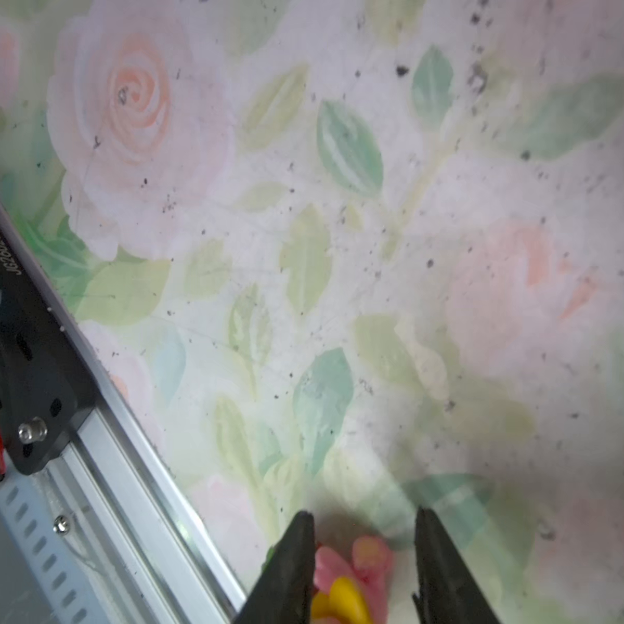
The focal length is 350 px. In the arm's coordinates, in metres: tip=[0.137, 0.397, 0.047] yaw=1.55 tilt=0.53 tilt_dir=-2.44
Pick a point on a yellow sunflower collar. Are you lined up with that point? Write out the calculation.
Yellow sunflower collar: at (349, 600)
Spot straight below the gripper: (394, 470)
Gap right in the image ≈ -0.007 m
Gap up in the image ≈ -0.029 m
Image right, in the arm's axes = (cos(yaw), sin(yaw)) = (cos(1.55), sin(1.55)) = (0.021, 1.000)
Image up, in the arm's axes = (-sin(yaw), cos(yaw)) = (-1.000, 0.021)
Move = gap right × image right + gap up × image up = -0.007 × (0.021, 1.000) + (-0.029) × (-1.000, 0.021) = (0.029, -0.008) m
Goal = tip + move = (0.137, 0.397) + (0.029, -0.008) = (0.166, 0.389) m
Distance to move = √(0.029² + (-0.008)²) = 0.030 m
Lined up (within 0.02 m)? 0.030 ≥ 0.02, so no
